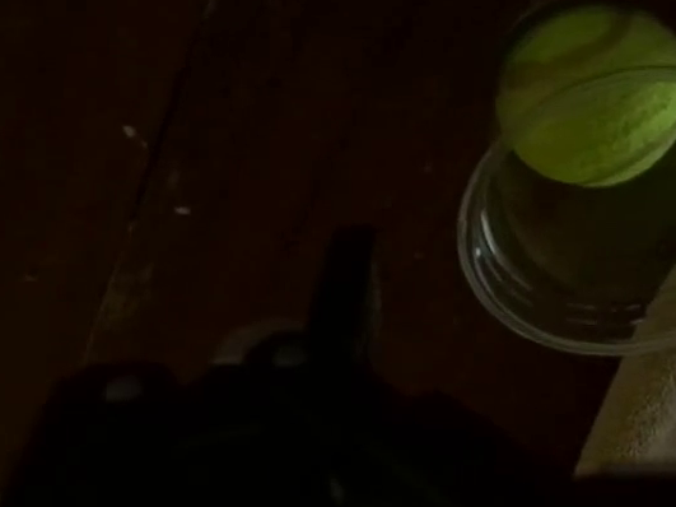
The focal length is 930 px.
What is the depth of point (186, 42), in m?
0.319
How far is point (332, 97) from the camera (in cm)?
33.5
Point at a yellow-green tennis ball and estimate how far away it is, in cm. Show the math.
Pixel: (591, 143)
Endpoints: (577, 184), (610, 5)
Span in the image = sqrt((610 - 577)^2 + (184 - 5)^2) = 182 px
Physical span ≈ 5.6 cm
Distance = focal length * physical span / span in the image = 930 * 5.6 / 182 = 28.6 cm
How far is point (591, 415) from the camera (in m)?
0.434
